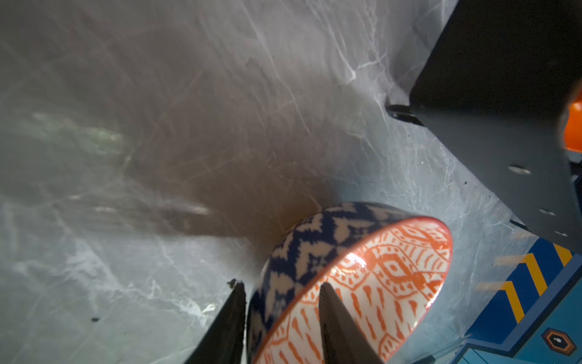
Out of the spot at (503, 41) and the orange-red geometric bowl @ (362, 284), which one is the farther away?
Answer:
It would be the orange-red geometric bowl @ (362, 284).
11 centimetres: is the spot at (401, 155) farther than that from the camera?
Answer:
yes
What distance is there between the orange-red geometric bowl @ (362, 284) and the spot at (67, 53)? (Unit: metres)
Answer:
Roughly 0.171 metres.
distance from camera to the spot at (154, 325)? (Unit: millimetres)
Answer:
The camera is 115 millimetres from the spot at (154, 325).
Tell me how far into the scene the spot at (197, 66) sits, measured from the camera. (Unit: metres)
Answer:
That's 0.078 metres.
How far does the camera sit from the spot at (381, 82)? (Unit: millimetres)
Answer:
It's roughly 117 millimetres from the lens.
